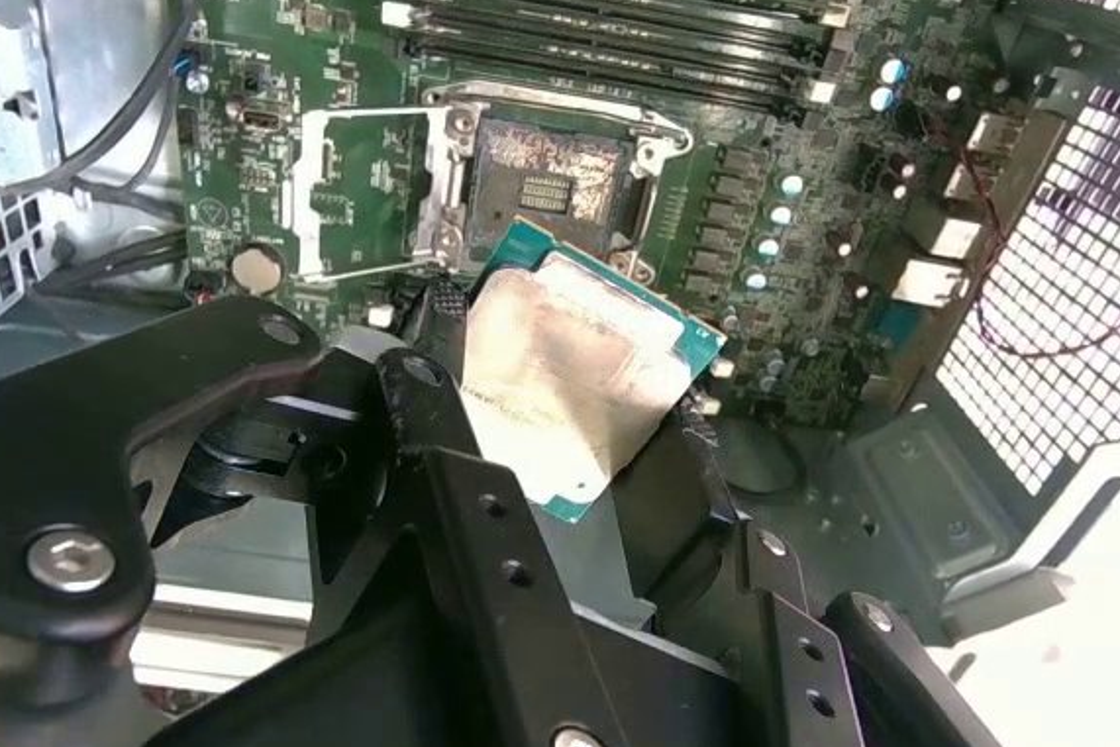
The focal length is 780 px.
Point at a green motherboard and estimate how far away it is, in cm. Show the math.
Position in the image: (714, 122)
Edges: (185, 191), (920, 191)
Span in pixels = 920 − 185 = 735 px
Real span ≈ 28.8 cm
Distance = focal length × real span / span in pixels = 780 × 28.8 / 735 = 30.6 cm
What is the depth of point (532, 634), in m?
0.07
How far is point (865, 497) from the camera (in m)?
0.30
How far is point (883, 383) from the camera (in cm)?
32.5
